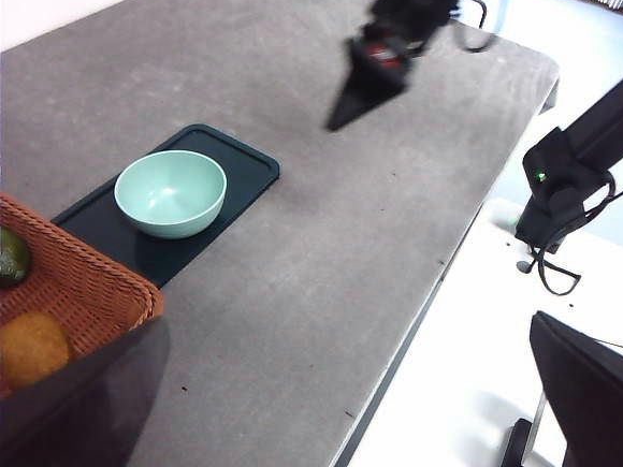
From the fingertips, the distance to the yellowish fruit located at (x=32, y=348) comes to 16.1 in.
